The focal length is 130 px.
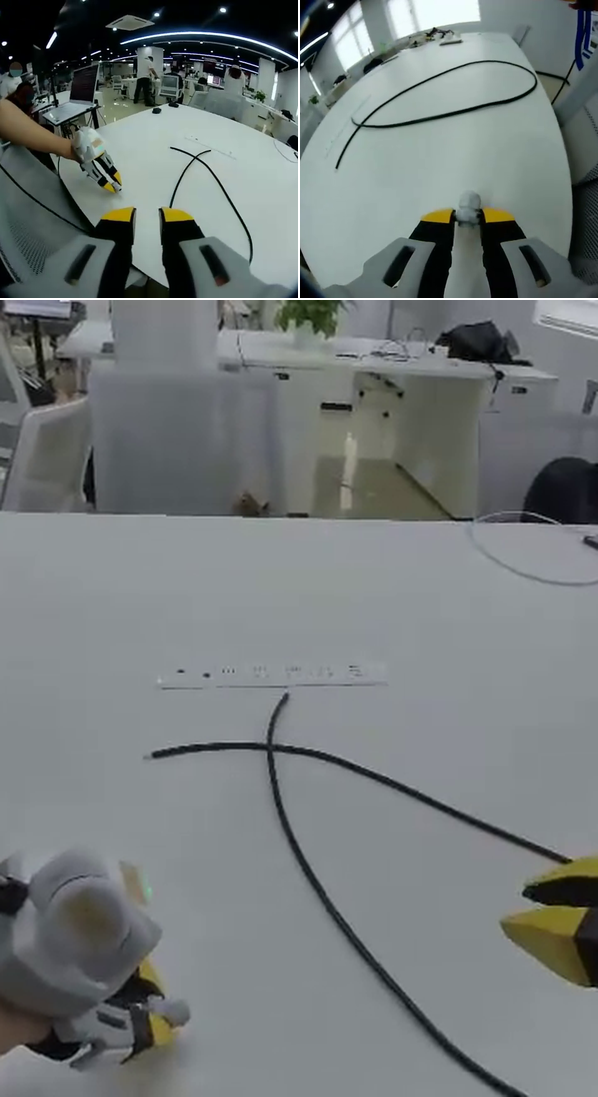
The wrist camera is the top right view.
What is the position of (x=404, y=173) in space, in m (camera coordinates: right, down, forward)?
(-0.064, 0.035, 0.175)

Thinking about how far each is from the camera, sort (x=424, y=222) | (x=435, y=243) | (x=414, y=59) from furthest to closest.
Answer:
(x=414, y=59) > (x=424, y=222) > (x=435, y=243)

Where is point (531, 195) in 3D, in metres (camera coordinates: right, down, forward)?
(0.090, 0.053, 0.119)

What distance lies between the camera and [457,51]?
524 millimetres

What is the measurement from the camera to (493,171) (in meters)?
0.15

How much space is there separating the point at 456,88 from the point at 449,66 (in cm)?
17.8

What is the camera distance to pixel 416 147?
19.8 centimetres

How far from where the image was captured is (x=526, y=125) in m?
0.18

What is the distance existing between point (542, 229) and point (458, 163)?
0.425 feet

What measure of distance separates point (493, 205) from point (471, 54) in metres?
0.55

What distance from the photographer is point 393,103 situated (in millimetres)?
307

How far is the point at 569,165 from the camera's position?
0.13 m

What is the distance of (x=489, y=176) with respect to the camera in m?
0.15

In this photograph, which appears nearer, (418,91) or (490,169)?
(490,169)

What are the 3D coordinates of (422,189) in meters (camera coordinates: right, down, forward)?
(-0.034, 0.049, 0.157)

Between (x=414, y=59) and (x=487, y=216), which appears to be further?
(x=414, y=59)

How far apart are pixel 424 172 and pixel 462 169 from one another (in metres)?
0.05

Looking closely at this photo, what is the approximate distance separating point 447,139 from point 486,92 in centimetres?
14.0

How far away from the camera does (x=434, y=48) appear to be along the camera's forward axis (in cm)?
70.8

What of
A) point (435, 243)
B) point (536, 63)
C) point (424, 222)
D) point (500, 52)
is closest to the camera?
point (435, 243)

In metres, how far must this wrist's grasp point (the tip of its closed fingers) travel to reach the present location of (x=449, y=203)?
0.03

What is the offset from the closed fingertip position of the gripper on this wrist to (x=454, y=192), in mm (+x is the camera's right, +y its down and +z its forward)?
(-13, -10, 32)

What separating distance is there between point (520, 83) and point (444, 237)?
33.0 cm

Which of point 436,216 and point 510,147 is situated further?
point 510,147

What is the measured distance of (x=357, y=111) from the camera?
36.3 centimetres

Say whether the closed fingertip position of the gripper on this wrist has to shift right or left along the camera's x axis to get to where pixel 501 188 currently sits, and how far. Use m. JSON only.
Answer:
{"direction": "right", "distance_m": 0.039}

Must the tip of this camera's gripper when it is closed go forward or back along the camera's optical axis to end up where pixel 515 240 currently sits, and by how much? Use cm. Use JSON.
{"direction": "back", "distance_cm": 6.3}
